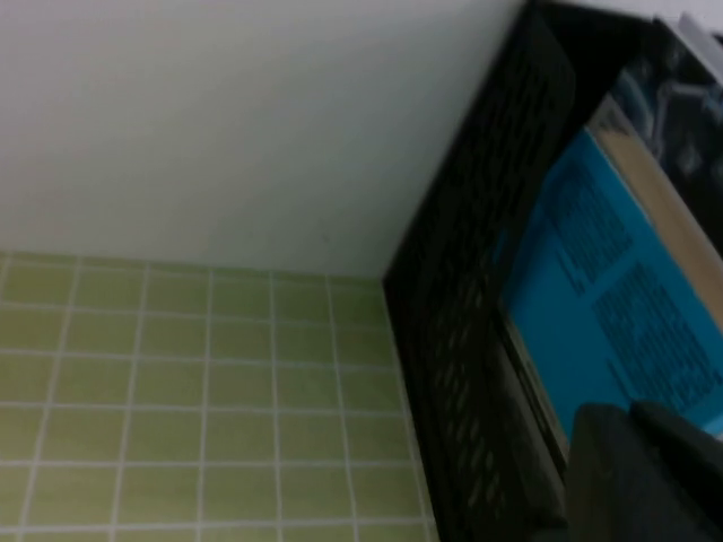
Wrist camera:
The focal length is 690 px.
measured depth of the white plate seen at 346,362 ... Not in frame
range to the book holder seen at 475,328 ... 0.441 m
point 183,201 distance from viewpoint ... 0.515 m
